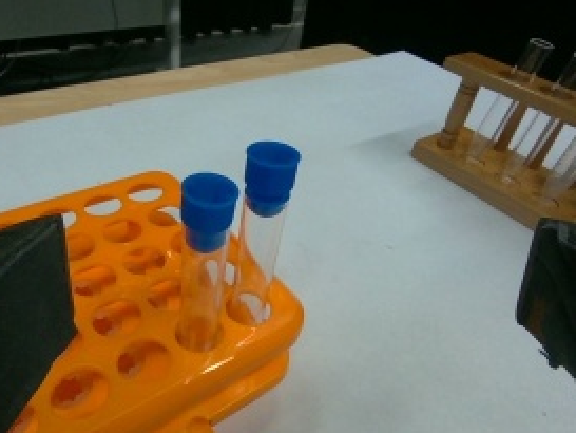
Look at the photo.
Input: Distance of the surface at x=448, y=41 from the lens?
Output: 111.9 centimetres.
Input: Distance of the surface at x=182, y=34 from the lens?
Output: 224.9 centimetres.
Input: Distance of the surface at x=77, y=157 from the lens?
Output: 32.5 centimetres.
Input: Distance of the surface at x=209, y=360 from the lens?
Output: 16.0 centimetres.
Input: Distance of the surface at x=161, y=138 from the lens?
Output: 36.3 centimetres.
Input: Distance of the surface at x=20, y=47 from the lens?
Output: 184.5 centimetres.
